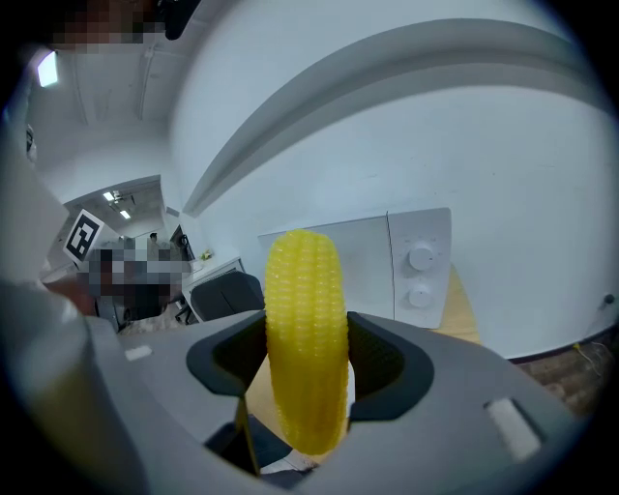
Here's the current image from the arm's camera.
What's the range from the camera to the point at (392,267) in centimeters?
=> 23.5 centimeters
how far away is the point at (322,374) from the camera in this shot
(Unit: centimeters)
=> 6.4 centimeters
What is the distance between the camera and the point at (180,216) in centimeters?
=> 190.3 centimeters
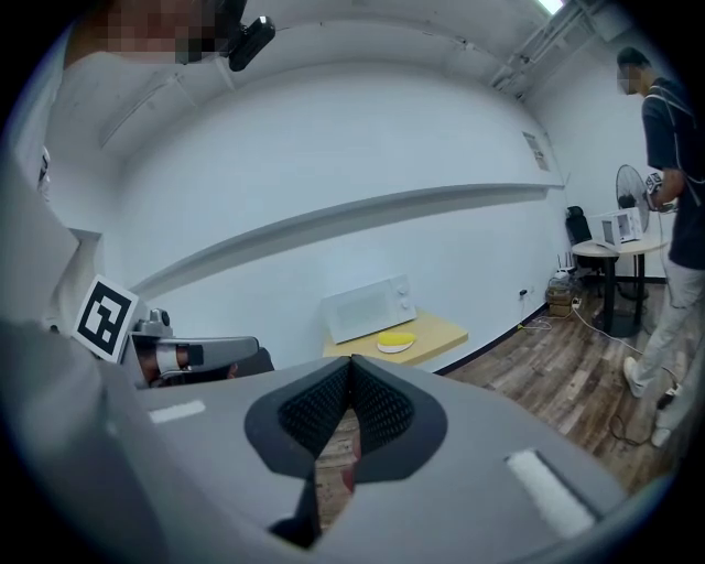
What's the range from the camera to the point at (373,243) in centimeters?
=> 117.0 centimeters
how far away is the point at (296,358) from the camera in this shot
(Unit: centimeters)
=> 114.7 centimeters
What is the distance between the camera and the point at (305,156) in centimeters?
=> 98.1 centimeters
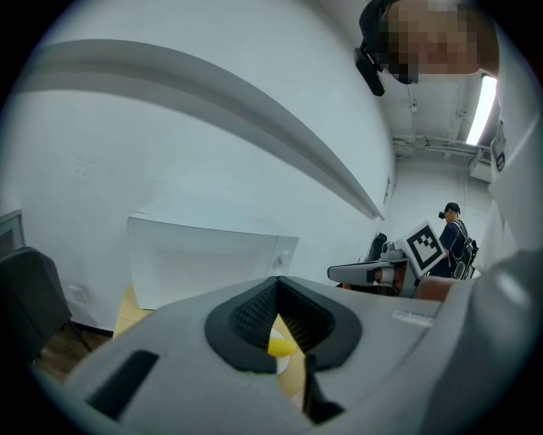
What's the range from the camera to the point at (299,328) in centimeters?
=> 7.0 centimeters
how far away is the point at (366,141) from the camera in this shot
(Unit: centimeters)
=> 105.5 centimeters
What is the distance between the camera and the point at (266,271) in centimeters?
=> 38.0 centimeters
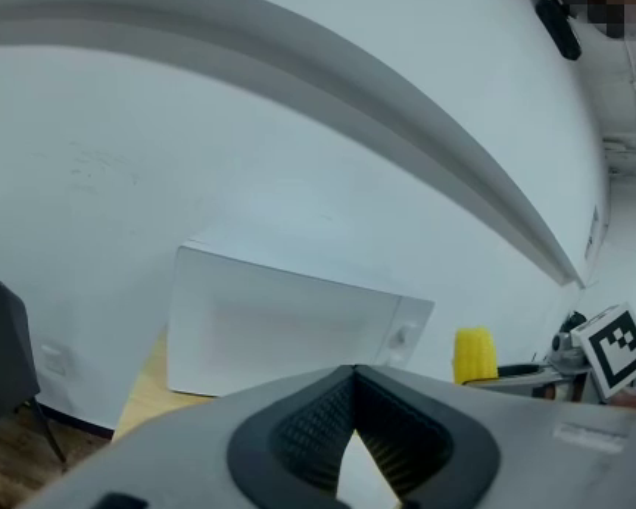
What's the range from the camera to the point at (348,80) in centimeters?
=> 57.5 centimeters
how far away is the point at (457,99) from the camera in this shot
(Unit: centimeters)
=> 52.9 centimeters
What is the distance between the camera and the point at (445,121) in centimeters?
=> 56.9 centimeters
